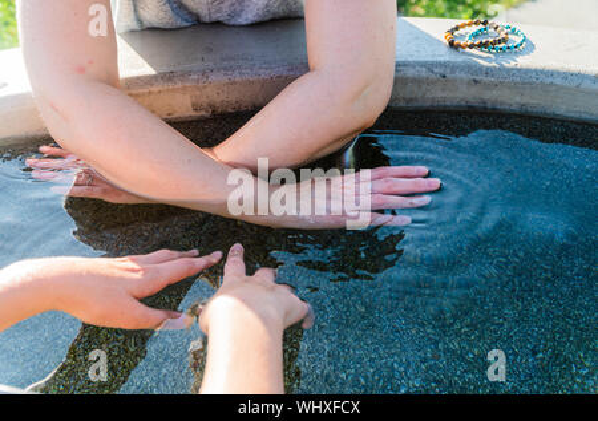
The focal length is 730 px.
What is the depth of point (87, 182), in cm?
72.1
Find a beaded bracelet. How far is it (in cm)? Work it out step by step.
Position in the image: (476, 44)
Opposite edges: (444, 36), (508, 33)
Size in the image = sqrt((508 - 444)**2 + (36 - 33)**2) = 64 px
Physical size ~ 7.3 cm
Depth = focal length * physical size / size in the image = 730 * 7.3 / 64 = 83.3 cm
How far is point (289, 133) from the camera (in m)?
0.695
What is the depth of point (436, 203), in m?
0.696
